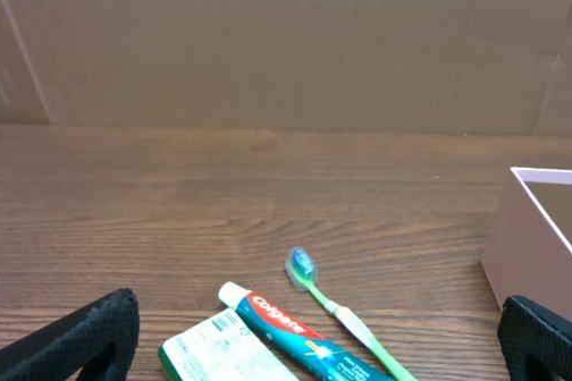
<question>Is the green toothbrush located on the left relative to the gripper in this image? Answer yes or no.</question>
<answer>Yes</answer>
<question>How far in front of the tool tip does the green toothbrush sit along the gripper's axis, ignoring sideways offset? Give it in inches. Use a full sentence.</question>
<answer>Ignoring sideways offset, the green toothbrush is ahead of the fingertips along the approach axis by 7.1 inches.</answer>
